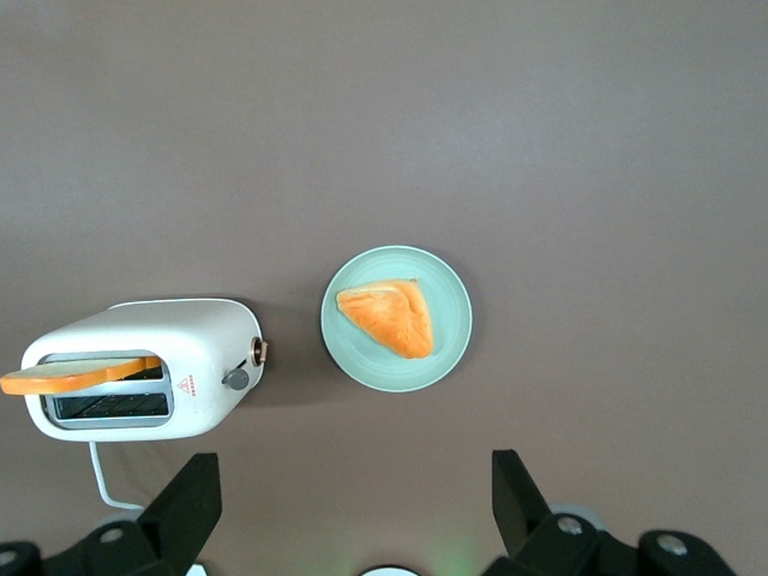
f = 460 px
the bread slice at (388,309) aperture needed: 91 mm
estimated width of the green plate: 200 mm
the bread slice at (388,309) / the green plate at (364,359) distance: 97 mm
